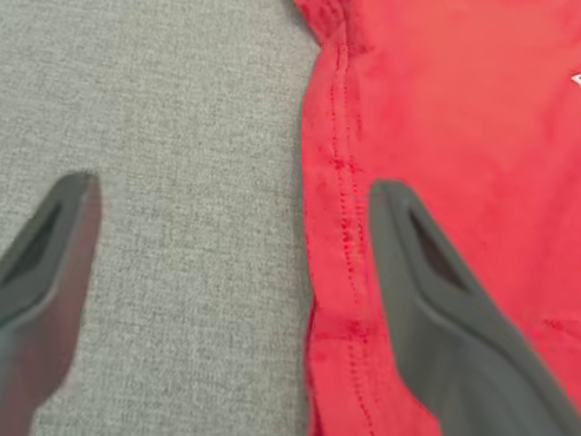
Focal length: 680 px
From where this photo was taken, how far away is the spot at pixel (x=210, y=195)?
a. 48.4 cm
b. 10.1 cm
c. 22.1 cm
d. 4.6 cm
c.
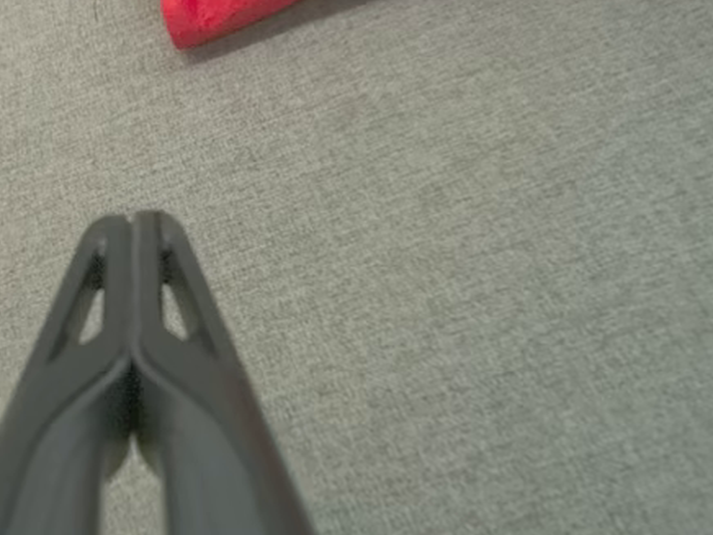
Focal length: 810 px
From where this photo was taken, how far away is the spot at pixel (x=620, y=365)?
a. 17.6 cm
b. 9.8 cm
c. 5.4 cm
a.
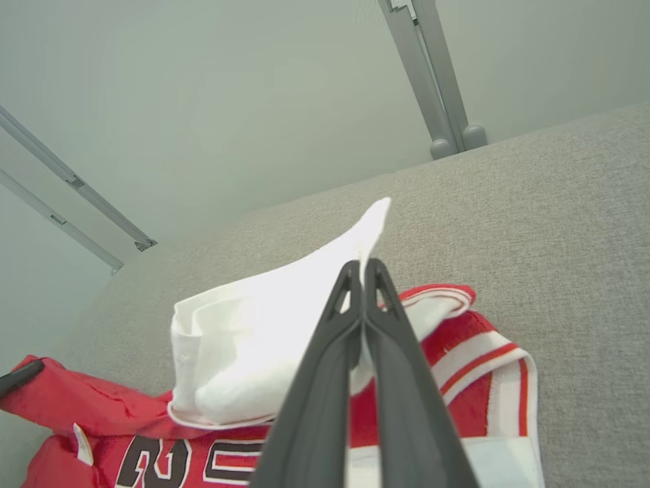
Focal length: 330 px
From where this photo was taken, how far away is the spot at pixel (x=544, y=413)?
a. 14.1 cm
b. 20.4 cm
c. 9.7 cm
a.
